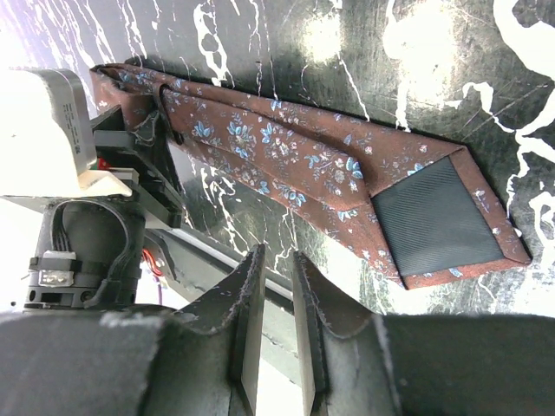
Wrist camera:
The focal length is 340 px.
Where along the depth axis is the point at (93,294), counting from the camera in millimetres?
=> About 178mm.
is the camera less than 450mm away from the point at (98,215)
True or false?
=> True.
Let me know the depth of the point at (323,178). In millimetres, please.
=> About 185mm.
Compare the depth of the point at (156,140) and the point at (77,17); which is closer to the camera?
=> The point at (156,140).
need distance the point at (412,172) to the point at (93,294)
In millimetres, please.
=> About 173mm.
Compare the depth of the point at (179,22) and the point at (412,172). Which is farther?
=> The point at (179,22).
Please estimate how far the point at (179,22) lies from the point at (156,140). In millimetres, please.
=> About 81mm.
